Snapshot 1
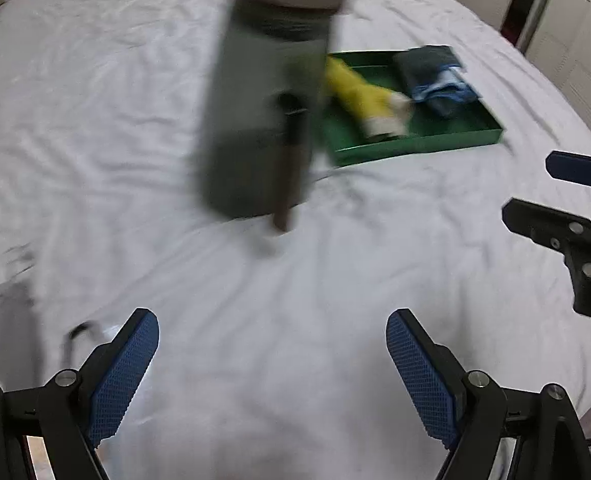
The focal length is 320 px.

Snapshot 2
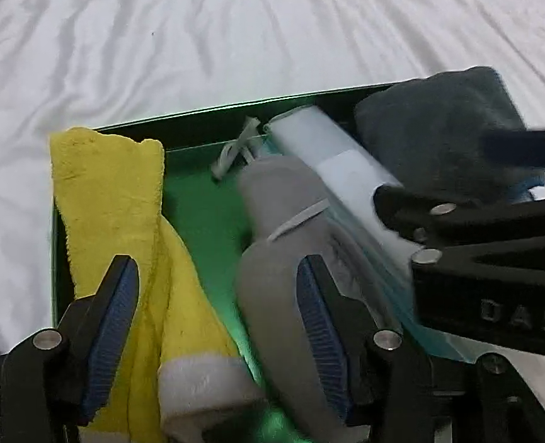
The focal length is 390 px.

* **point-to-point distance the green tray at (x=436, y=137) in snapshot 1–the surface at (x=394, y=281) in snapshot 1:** 20.5 centimeters
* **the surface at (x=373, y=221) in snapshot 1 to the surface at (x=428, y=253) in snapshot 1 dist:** 6.9 centimeters
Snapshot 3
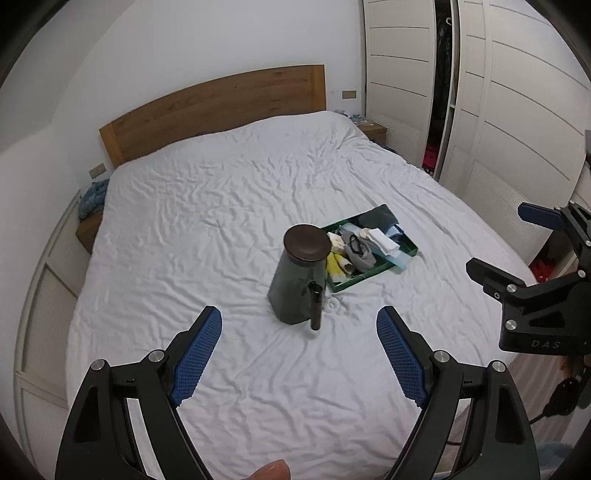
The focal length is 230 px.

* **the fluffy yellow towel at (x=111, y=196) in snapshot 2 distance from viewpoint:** 18.8 centimeters
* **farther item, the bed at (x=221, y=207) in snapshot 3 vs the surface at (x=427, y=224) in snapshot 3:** the bed at (x=221, y=207) in snapshot 3
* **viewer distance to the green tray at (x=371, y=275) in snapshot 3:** 59.0 centimeters
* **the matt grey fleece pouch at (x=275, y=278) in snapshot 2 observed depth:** 17.8 centimeters
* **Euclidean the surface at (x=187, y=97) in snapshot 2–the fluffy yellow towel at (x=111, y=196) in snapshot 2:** 11.3 centimeters
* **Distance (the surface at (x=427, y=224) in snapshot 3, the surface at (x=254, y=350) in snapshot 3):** 68.7 centimeters
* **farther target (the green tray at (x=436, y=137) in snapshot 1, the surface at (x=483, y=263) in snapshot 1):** the green tray at (x=436, y=137) in snapshot 1
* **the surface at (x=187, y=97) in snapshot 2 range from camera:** 26.7 centimeters
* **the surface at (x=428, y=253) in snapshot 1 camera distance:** 31.1 centimeters
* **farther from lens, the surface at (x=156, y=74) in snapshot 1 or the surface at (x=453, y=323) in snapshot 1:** the surface at (x=156, y=74) in snapshot 1
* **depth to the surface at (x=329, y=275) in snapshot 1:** 29.6 centimeters
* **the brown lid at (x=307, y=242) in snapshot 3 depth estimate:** 42.0 centimeters
